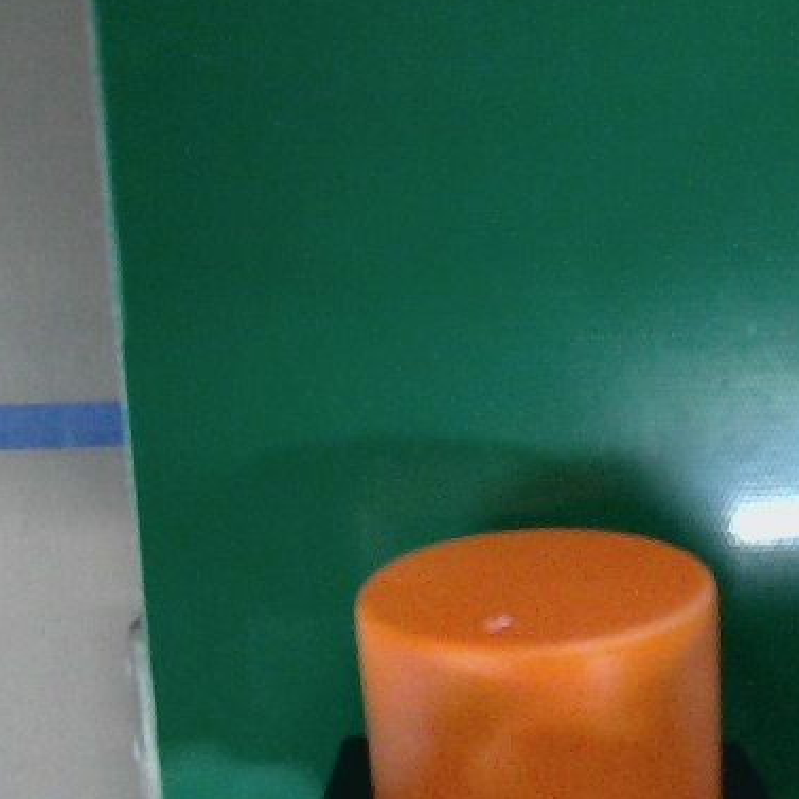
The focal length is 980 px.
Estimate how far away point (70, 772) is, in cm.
23.2
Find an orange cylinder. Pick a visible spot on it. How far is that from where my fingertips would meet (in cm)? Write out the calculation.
Where the fingertips would meet: at (549, 786), depth ~ 16.0 cm
Orange cylinder: at (541, 662), depth ~ 11.8 cm
Forward = object depth - fingertip depth = 11.8 - 16.0 = -4.2 cm
Right of the fingertips ~ -0.4 cm
Down from the fingertips ~ -3.0 cm
Total distance = sqrt(forward**2 + right**2 + down**2) = sqrt((-4.2)**2 + (-0.4)**2 + (-3.0)**2) = 5.2 cm
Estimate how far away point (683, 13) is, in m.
0.137
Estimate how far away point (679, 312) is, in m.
0.145
